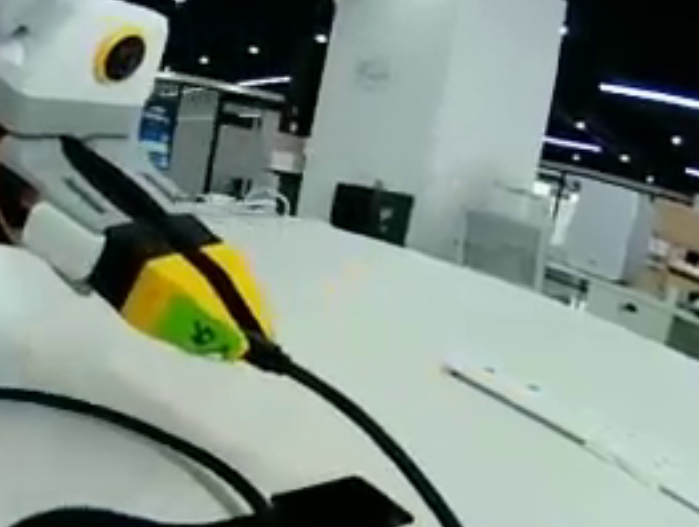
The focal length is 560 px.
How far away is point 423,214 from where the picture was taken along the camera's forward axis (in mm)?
2822

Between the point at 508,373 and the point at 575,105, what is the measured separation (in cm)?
571.1

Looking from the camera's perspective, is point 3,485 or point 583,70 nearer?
point 3,485

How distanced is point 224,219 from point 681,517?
954 mm

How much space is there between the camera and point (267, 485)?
7.54 inches

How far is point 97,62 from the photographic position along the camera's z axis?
0.665 feet

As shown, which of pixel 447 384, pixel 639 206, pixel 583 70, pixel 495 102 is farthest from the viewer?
pixel 583 70

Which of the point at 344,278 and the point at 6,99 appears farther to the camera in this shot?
the point at 344,278

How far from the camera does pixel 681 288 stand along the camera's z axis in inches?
94.95

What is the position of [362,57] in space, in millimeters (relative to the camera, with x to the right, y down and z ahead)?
(90, -1215, 3125)

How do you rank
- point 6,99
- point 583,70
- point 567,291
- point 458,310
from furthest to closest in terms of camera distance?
point 583,70
point 567,291
point 458,310
point 6,99

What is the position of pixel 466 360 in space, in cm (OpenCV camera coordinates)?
(9.0, 7.2, 41.9)

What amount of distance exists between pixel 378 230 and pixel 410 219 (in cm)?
19.0

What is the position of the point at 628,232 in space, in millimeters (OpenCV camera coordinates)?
(1137, -179, 2113)

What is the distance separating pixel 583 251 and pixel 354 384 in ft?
7.148

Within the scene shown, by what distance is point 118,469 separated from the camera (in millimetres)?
179

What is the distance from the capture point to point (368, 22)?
10.172ft

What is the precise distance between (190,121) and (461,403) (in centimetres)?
613.1

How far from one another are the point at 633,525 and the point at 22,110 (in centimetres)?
31.2

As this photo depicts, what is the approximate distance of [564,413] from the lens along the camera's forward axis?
340 mm

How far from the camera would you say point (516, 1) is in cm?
292.7

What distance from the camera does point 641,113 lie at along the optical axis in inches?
199.83

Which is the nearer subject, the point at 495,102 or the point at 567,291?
the point at 567,291
